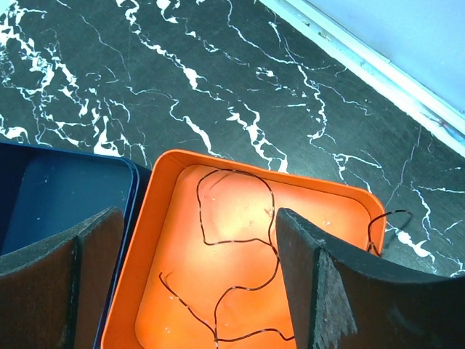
Taking the shallow orange plastic tray at (152, 323) as reference, the dark navy plastic tray at (42, 187) appears on the left side in the photo.
The way the dark navy plastic tray at (42, 187) must go, vertically in the frame, to land at the shallow orange plastic tray at (152, 323) is down.
